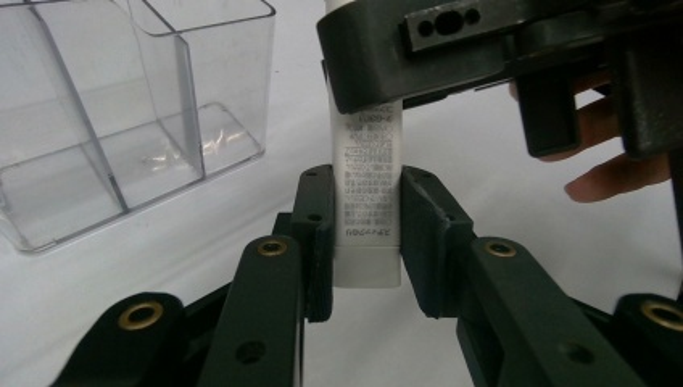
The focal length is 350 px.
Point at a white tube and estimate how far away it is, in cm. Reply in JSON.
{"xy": [366, 131], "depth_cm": 9.8}
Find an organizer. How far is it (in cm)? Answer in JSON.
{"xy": [136, 76], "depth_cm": 12.7}
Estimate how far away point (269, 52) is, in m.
0.163
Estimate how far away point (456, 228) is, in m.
0.078
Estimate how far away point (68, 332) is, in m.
0.136
